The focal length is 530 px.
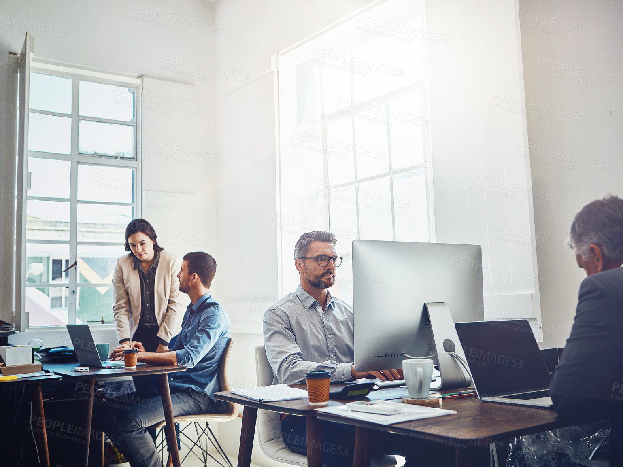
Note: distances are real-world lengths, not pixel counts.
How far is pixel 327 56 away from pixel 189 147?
172 cm

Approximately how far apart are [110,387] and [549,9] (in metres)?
3.61

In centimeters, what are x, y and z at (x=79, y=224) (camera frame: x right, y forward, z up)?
(-200, 461, 7)

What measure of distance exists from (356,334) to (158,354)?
66.5 inches

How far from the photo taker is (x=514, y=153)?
255 cm

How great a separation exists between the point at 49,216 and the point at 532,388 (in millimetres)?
4077

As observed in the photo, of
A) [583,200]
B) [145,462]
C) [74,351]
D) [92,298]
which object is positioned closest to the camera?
[583,200]

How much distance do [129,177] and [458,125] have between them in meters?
3.20

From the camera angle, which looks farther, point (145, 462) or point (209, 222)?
point (209, 222)

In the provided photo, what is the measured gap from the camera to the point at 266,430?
2231 mm

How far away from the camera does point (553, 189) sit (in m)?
2.48

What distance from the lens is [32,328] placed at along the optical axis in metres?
4.28

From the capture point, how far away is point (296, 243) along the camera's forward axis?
2.61 m

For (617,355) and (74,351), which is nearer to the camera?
(617,355)

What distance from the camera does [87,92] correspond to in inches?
188

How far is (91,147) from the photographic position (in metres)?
4.74

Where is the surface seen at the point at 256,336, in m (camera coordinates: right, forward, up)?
(-0.45, 4.32, -0.84)

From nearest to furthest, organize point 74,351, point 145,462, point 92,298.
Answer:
point 145,462 < point 74,351 < point 92,298

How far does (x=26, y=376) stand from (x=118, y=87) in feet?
9.90

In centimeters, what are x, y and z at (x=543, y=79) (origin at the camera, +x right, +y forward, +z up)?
(112, 257, 75)

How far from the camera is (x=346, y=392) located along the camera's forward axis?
167 cm

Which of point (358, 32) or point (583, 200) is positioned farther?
point (358, 32)

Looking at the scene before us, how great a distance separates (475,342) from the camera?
164 centimetres
